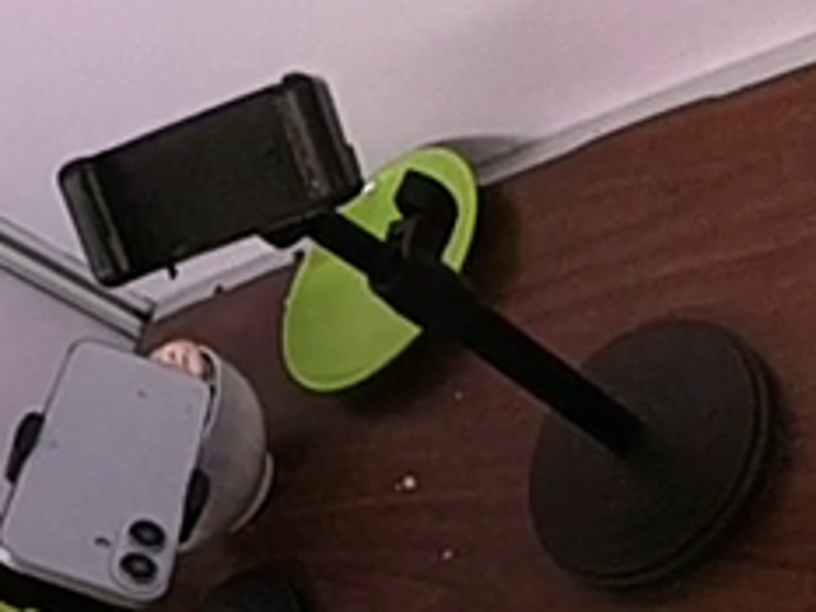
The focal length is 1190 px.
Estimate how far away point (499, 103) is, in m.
0.603
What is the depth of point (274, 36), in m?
0.611
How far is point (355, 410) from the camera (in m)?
0.627
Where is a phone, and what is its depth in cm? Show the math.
Position in the image: (103, 484)
Opposite edges: (27, 451), (186, 493)
Size in pixels = √((186 - 27)² + (493 - 451)²) = 164 px
Physical size ≈ 6.9 cm
Distance from the camera = focal length × physical size / size in pixels = 1190 × 6.9 / 164 = 50.1 cm
